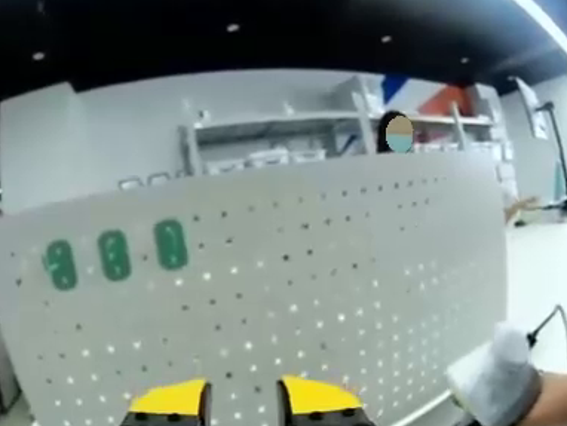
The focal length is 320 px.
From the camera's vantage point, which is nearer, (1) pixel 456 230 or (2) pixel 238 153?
(1) pixel 456 230

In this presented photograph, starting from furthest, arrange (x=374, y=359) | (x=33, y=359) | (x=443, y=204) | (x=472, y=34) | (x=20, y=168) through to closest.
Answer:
1. (x=472, y=34)
2. (x=20, y=168)
3. (x=443, y=204)
4. (x=374, y=359)
5. (x=33, y=359)

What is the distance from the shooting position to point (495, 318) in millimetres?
442

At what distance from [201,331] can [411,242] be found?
0.26m

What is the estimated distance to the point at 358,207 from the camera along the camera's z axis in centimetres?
33.4

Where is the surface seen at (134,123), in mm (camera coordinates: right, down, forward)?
(-1304, -819, 2518)

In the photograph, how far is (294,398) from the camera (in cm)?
8.8

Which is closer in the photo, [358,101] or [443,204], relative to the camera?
[443,204]

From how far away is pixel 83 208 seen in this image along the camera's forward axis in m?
0.23

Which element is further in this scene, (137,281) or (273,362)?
(273,362)

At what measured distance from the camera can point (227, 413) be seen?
270 mm

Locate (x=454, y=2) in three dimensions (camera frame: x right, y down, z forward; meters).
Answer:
(1.796, -2.096, 2.283)

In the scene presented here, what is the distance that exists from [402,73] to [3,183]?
4.50 meters

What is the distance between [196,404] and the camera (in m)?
0.08

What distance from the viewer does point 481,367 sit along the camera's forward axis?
19.2cm

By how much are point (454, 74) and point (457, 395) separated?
4779 mm

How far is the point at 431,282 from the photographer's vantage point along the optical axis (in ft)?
1.23

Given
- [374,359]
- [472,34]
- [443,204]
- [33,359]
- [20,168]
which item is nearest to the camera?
[33,359]

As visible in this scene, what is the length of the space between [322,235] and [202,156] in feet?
8.06

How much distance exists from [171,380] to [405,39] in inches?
143.25

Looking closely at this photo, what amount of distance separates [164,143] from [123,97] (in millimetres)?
603

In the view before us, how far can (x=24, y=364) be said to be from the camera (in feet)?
0.65

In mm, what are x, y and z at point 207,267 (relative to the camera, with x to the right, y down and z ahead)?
(-68, 49, 272)
